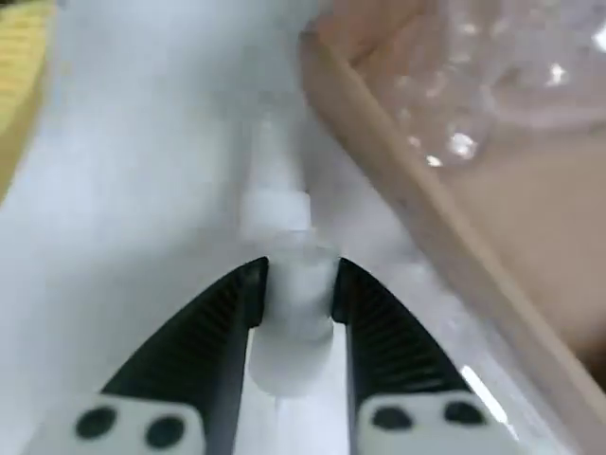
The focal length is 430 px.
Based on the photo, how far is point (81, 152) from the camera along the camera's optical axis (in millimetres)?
153

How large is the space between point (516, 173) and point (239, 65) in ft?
0.356

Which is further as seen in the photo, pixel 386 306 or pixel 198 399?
pixel 386 306

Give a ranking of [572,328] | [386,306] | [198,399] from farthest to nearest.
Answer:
[572,328] > [386,306] > [198,399]

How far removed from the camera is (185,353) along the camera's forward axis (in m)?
0.095

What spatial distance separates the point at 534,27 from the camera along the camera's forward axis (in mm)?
158

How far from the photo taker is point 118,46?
154mm

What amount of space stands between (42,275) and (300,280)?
9.5 centimetres

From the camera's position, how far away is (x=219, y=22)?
0.155 meters

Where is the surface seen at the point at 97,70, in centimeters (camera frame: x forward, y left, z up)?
(15.4, 7.7, 5.6)

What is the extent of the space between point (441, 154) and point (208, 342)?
0.345ft

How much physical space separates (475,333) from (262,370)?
78mm

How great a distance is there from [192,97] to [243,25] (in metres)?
0.032

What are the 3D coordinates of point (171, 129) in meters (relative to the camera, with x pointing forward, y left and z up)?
(0.153, 0.050, 0.035)

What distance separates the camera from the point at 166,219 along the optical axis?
0.153 meters

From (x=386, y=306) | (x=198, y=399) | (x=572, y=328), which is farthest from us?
(x=572, y=328)

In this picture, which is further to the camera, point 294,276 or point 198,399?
point 294,276

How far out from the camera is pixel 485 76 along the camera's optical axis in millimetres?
157

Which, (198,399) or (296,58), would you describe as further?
(296,58)

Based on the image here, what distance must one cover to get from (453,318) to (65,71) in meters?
0.166

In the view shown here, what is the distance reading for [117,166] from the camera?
153mm

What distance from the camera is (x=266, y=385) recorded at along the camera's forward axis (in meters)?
0.144

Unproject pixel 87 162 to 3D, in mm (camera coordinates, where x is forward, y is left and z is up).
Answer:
(153, 80, 23)
